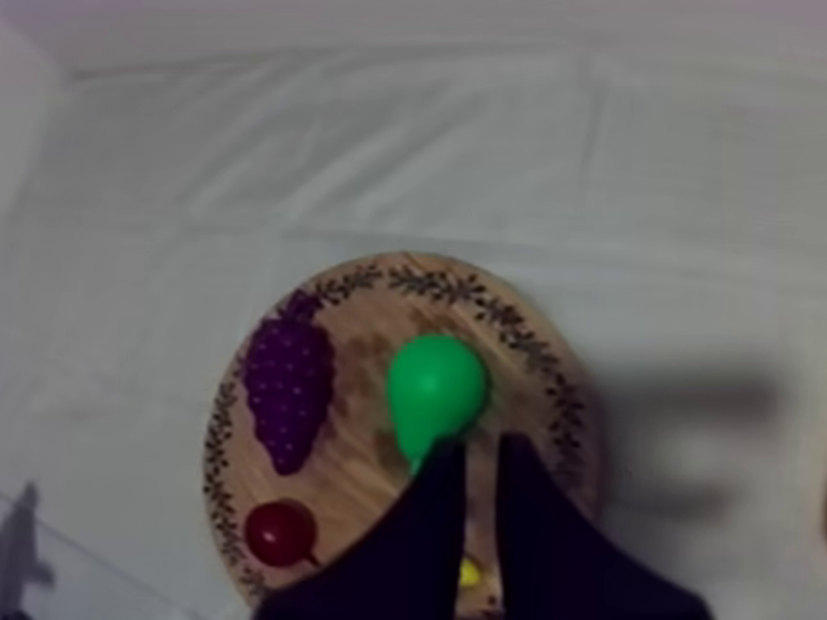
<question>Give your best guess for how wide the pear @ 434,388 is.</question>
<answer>~2.8in.</answer>
